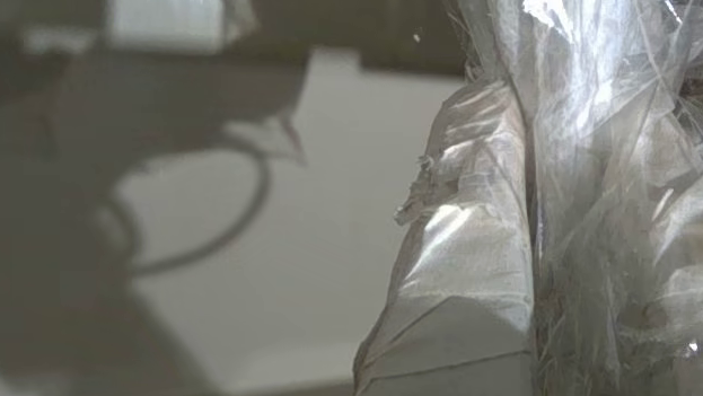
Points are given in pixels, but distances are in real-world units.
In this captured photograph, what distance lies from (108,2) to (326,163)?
150mm

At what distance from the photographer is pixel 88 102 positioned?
0.412 meters

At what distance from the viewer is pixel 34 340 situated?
0.448 m

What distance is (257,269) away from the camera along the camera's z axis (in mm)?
475

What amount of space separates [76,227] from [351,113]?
16.4 centimetres

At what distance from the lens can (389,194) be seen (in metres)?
0.486

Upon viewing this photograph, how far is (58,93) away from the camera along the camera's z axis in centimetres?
40.7

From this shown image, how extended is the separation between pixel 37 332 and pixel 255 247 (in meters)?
0.122

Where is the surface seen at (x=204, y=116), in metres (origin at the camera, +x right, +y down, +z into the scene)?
(-0.080, -0.047, 0.433)

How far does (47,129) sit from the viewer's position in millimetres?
412

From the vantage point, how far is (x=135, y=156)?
1.410 feet

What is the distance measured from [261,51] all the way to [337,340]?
0.202 meters

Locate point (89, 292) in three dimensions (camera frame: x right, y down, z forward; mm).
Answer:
(-143, 52, 449)

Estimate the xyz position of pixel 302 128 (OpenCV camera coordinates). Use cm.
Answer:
(-2.7, -4.3, 45.2)

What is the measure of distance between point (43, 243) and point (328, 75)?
0.585ft

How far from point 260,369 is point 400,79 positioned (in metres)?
0.207

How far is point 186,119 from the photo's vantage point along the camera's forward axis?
0.431m

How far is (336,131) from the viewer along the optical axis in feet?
1.506
